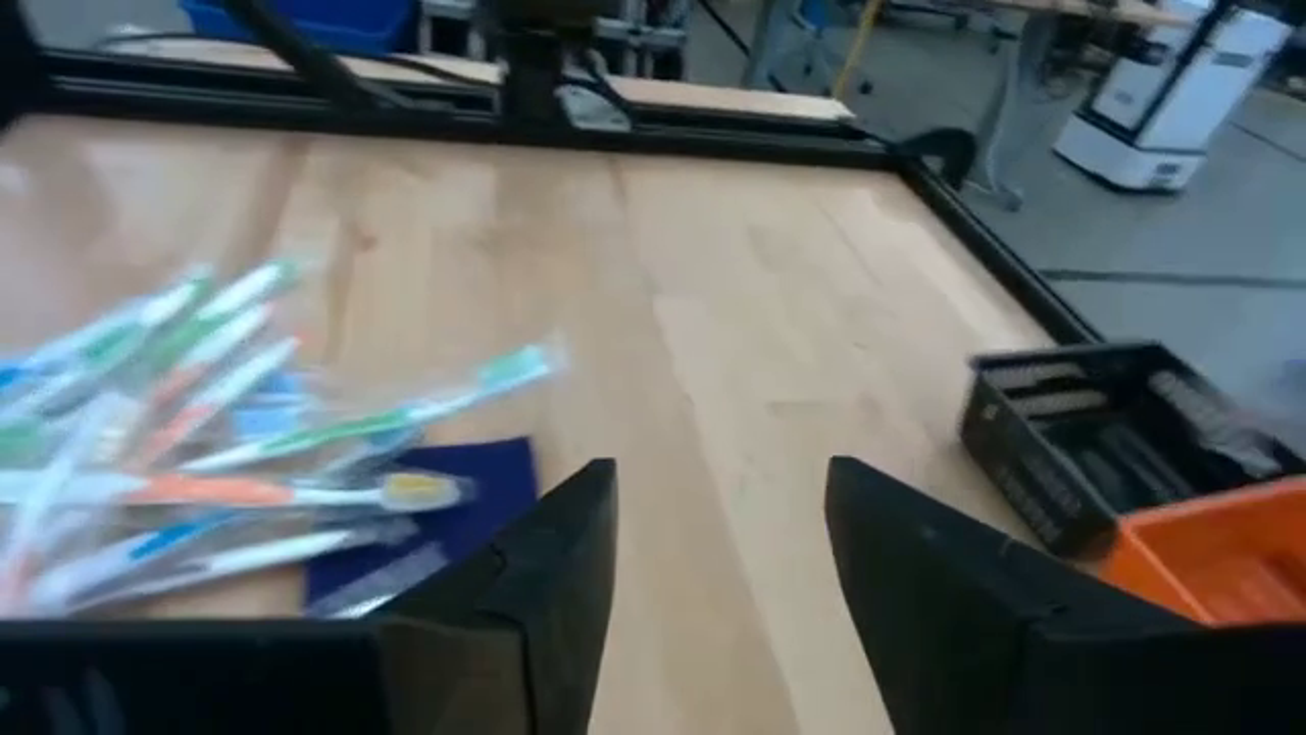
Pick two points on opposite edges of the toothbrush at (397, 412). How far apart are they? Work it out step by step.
Actual size: about 14.6 cm
Opposite edges: (218, 473), (552, 360)
Size in pixels = sqrt((552 - 218)^2 + (473 - 360)^2) = 353 px
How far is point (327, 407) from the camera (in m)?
0.32
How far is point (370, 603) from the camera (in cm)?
25.5
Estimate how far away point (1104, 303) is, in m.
2.26
